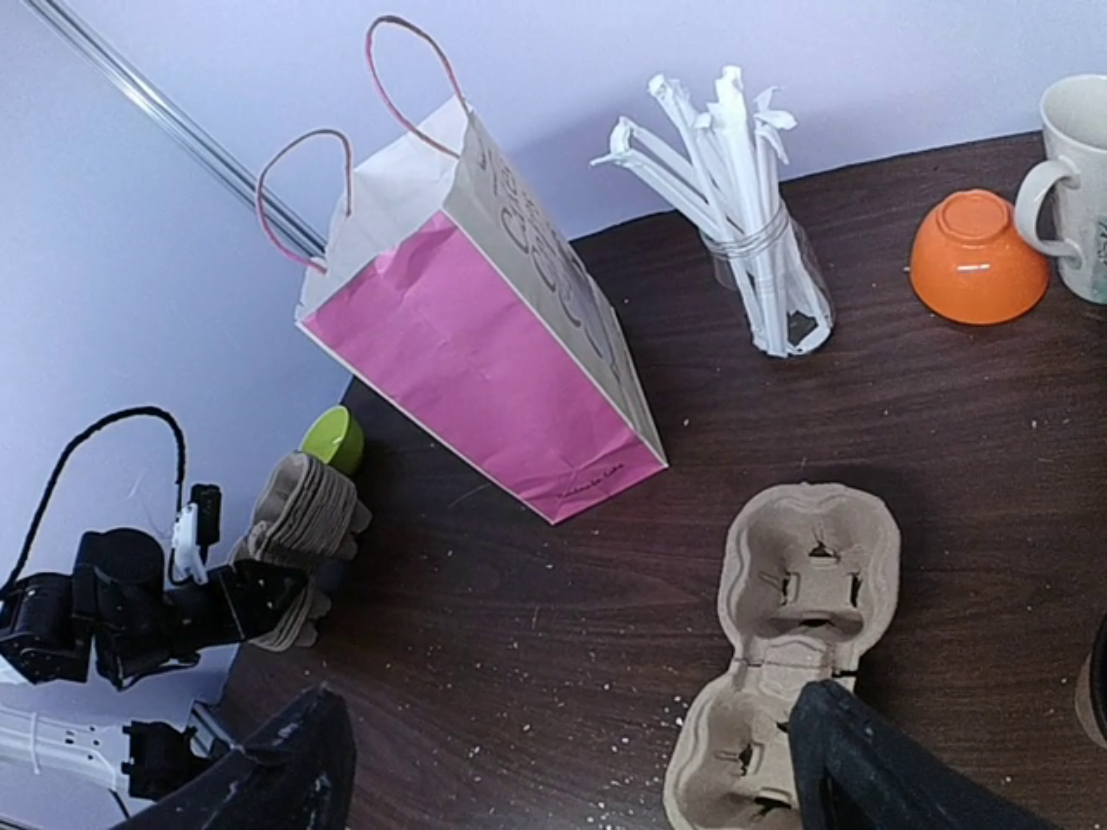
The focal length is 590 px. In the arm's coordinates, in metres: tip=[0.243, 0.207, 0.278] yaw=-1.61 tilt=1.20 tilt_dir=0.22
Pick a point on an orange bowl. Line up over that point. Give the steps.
Orange bowl: at (978, 275)
Spot straight below the gripper: (836, 767)
Error right in the image ≈ 0.194 m
Error up in the image ≈ 0.268 m
Image right, in the arm's axes = (cos(yaw), sin(yaw)) = (cos(-1.61), sin(-1.61)) = (-0.039, -0.999)
Image up, in the arm's axes = (-sin(yaw), cos(yaw)) = (0.999, -0.039)
Move = error right · image right + error up · image up = 0.194 · (-0.039, -0.999) + 0.268 · (0.999, -0.039) = (0.260, -0.204) m
Goal = tip + move = (0.243, 0.207) + (0.260, -0.204) = (0.503, 0.003) m
Length of the move = √(0.260² + (-0.204)²) = 0.330 m
Lined up before moving (within 0.02 m)? 0.330 ≥ 0.02, so no
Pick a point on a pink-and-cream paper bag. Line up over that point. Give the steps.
Pink-and-cream paper bag: at (452, 294)
Spot straight below the gripper: (836, 767)
Error right in the image ≈ -0.100 m
Error up in the image ≈ 0.235 m
Image right, in the arm's axes = (cos(yaw), sin(yaw)) = (cos(-1.61), sin(-1.61)) = (-0.039, -0.999)
Image up, in the arm's axes = (-sin(yaw), cos(yaw)) = (0.999, -0.039)
Move = error right · image right + error up · image up = -0.100 · (-0.039, -0.999) + 0.235 · (0.999, -0.039) = (0.239, 0.091) m
Goal = tip + move = (0.243, 0.207) + (0.239, 0.091) = (0.482, 0.298) m
Length of the move = √(0.239² + 0.091²) = 0.256 m
Lined up before moving (within 0.02 m)? 0.256 ≥ 0.02, so no
